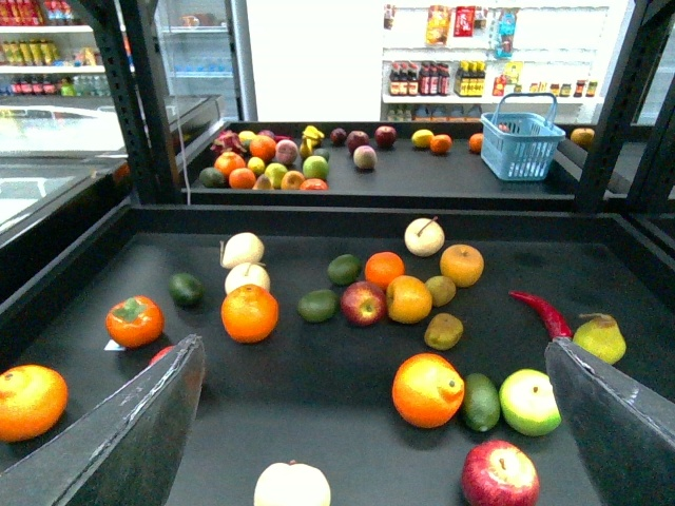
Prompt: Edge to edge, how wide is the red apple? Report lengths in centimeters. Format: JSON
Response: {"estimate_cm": 8.1}

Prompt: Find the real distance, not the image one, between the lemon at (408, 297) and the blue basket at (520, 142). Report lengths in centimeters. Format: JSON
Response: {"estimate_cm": 90.2}

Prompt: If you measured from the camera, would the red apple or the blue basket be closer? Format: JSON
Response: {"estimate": "red apple"}

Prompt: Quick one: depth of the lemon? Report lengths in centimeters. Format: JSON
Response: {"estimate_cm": 74.4}

